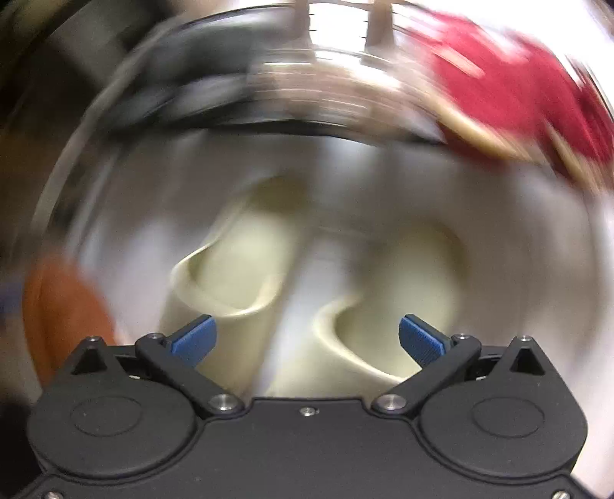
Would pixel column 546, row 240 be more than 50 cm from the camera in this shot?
nope

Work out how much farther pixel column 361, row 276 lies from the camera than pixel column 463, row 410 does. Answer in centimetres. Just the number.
22.0

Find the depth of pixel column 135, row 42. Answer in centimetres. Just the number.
40.3

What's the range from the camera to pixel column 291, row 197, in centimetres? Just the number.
30.5

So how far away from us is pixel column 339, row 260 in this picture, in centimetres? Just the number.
27.7

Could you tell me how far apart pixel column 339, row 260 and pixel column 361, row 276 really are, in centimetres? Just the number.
2.6

